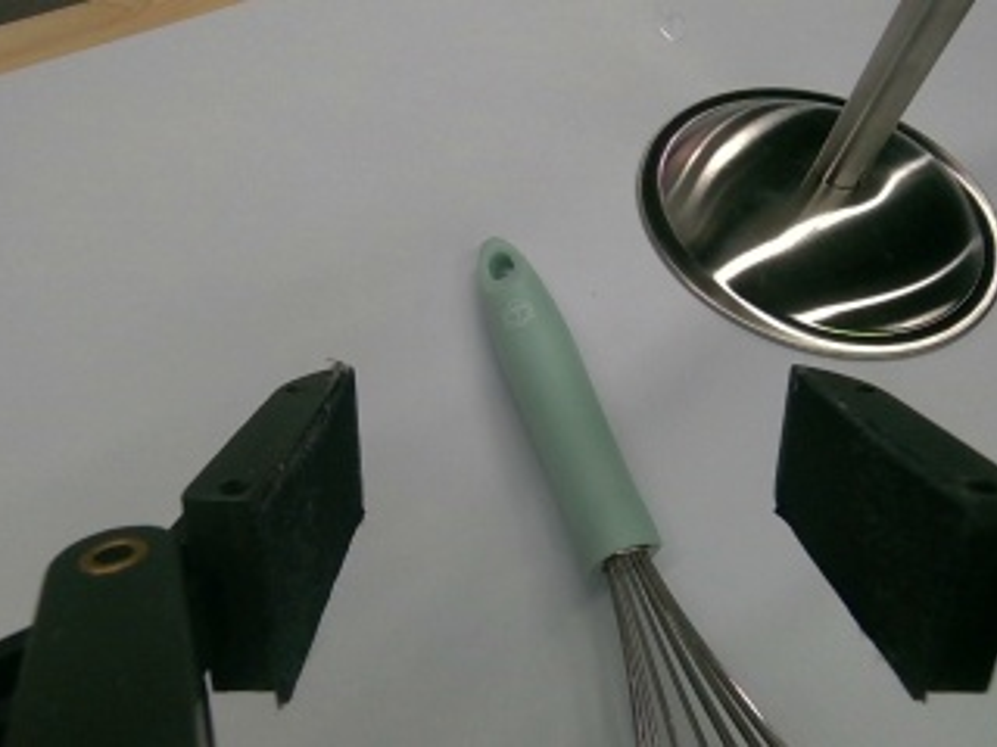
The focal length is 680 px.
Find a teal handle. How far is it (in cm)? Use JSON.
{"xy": [596, 493], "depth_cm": 18.2}
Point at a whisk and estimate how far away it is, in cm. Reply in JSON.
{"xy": [693, 708], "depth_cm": 17.4}
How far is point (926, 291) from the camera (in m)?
0.250
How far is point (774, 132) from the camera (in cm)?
28.4
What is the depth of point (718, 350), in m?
0.238
